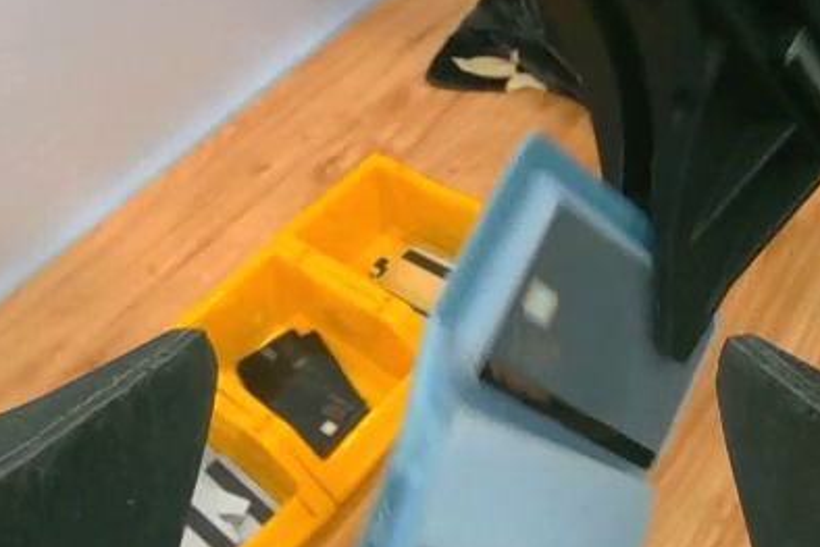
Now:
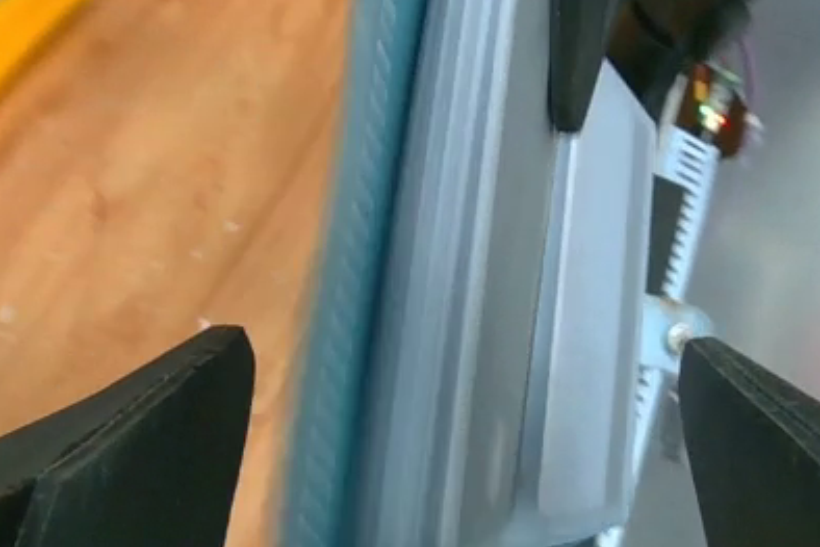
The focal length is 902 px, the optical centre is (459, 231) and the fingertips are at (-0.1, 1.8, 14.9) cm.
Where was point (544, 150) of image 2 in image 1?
[668, 380]
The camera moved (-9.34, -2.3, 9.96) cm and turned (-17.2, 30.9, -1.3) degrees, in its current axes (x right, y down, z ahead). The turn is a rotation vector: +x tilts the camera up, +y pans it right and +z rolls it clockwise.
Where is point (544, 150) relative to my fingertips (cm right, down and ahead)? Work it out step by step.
Same point in image 1: (668, 380)
Lens distortion: small
Corrected for the turn = (668, 380) rotated by (17.2, -30.9, 1.3) degrees = (164, 100)
Parallax in x = 164 - 544 = -380 px
Pixels from centre = 164 - 459 = -295 px
Depth = (focal length * move right - pixels from centre * move ahead) / parallax = (902 * (-9.34) - (-295) * 9.96) / (-380) = (-8424.68 - (-2938.2)) / (-380) = -5486.48 / (-380) = 14.4 cm
Right of the camera = (x - centre x) * depth / focal length = (544 - 459) * 14.4 / 902 = 1.4 cm
Down from the camera = (y - centre y) * depth / focal length = (150 - 231) * 14.4 / 902 = -1.3 cm
Offset = (right, down, depth) - fingertips = (1.4, -1.3, 14.4) - (-0.1, 1.8, 14.9) = (1.5, -3.1, -0.5) cm
Is that point where the fingertips would close? no
